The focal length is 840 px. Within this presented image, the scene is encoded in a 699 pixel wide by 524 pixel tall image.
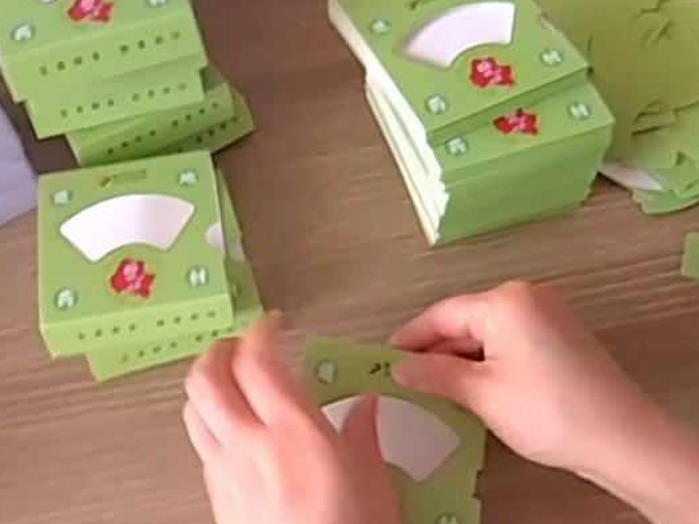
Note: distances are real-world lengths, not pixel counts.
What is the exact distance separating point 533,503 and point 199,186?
225mm

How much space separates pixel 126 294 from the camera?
394mm

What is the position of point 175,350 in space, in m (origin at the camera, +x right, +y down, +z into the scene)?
(-0.088, 0.045, 0.421)

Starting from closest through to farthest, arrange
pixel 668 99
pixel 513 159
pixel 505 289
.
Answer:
1. pixel 505 289
2. pixel 513 159
3. pixel 668 99

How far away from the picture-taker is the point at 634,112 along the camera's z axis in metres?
0.488

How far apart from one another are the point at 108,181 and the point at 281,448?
18.1cm

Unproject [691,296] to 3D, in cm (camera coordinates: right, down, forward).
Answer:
(18.0, 1.8, 45.4)

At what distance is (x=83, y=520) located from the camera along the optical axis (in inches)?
15.35

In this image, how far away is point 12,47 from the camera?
37.3 centimetres

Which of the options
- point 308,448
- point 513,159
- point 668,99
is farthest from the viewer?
point 668,99

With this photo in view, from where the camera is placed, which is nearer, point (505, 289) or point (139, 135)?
point (505, 289)

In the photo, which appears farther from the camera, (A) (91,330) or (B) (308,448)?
(A) (91,330)

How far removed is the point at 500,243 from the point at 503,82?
9.4cm

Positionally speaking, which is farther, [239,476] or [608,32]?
[608,32]

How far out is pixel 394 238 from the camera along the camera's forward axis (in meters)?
0.467

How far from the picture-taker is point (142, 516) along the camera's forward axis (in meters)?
0.391

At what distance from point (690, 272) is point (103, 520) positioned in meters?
0.331

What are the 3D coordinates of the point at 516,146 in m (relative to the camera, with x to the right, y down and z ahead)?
(0.079, -0.055, 0.406)

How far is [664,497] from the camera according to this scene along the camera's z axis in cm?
32.6

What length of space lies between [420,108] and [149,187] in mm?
142

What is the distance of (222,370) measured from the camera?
339 mm

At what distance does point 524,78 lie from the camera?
1.354 feet
